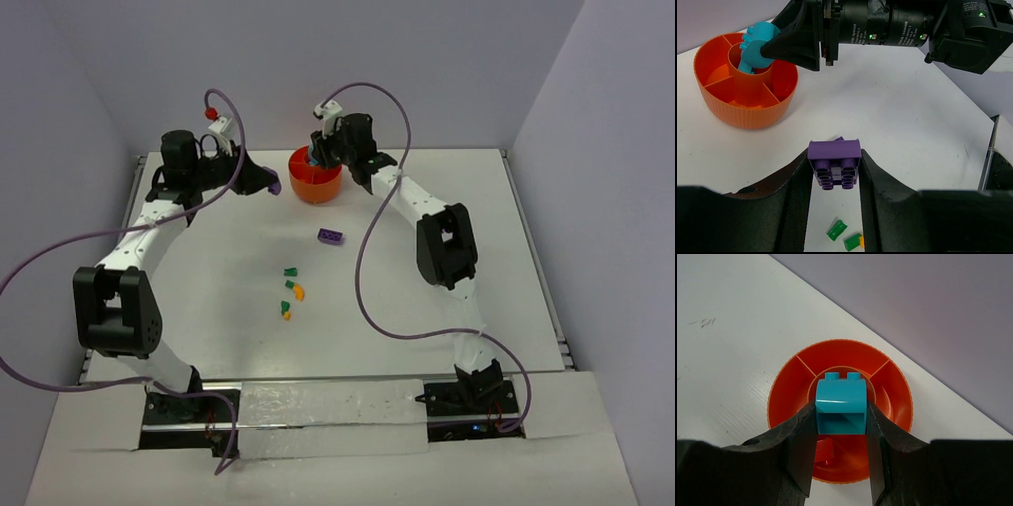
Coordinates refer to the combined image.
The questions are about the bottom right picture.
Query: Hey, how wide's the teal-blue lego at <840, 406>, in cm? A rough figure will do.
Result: 3 cm
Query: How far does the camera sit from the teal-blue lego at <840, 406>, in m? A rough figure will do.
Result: 0.14 m
